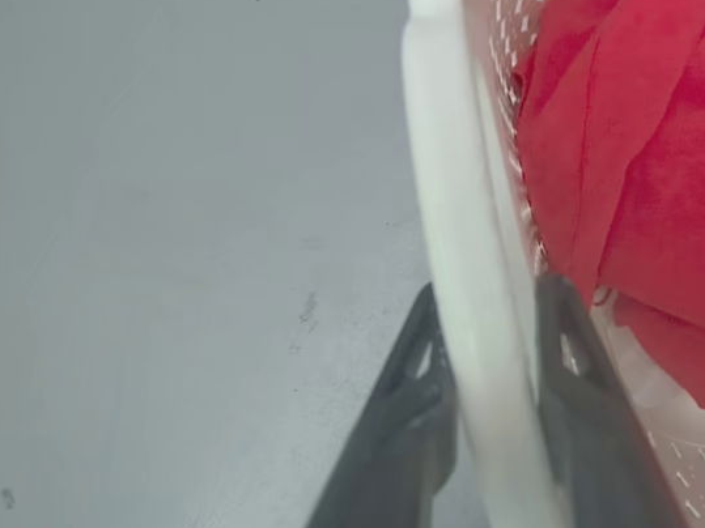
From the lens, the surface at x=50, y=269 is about 493 millimeters away.
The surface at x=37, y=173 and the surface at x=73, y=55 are 83 millimeters apart.
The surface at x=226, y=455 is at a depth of 465 millimeters.
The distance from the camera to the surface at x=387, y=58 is 430 millimeters.
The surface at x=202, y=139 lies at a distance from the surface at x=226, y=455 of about 213 millimeters.
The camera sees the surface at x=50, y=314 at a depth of 494 millimeters.
